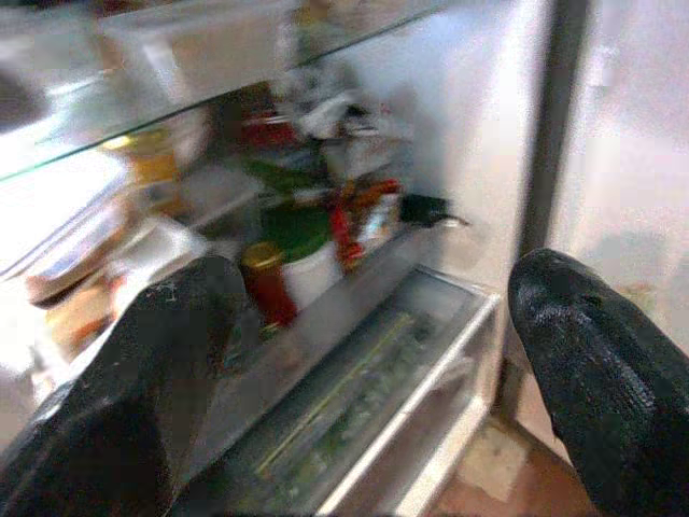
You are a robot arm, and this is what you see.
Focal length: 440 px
**Question:** Which is at a greater distance from the camera, the surface at <608, 310> or the surface at <459, 197>?
A: the surface at <459, 197>
B: the surface at <608, 310>
**Answer:** A: the surface at <459, 197>

**Question:** Which is at a greater distance from the camera, the surface at <638, 353> or the surface at <550, 191>?
A: the surface at <638, 353>
B: the surface at <550, 191>
**Answer:** B: the surface at <550, 191>

**Question:** Which is at a greater distance from the camera, the surface at <536, 355> or the surface at <298, 431>?
A: the surface at <536, 355>
B: the surface at <298, 431>
**Answer:** B: the surface at <298, 431>

**Question:** Checking: how far is the surface at <547, 283> from my camera right now?
A: 44 millimetres
B: 87 millimetres
C: 22 millimetres
**Answer:** B: 87 millimetres

**Question:** In three-dimensional space, how far apart are the surface at <536, 355> and the surface at <608, 310>?
**Answer:** 21 millimetres

**Question:** How far is the surface at <638, 353> to the surface at <459, 197>?
A: 530 millimetres
B: 293 millimetres
**Answer:** A: 530 millimetres

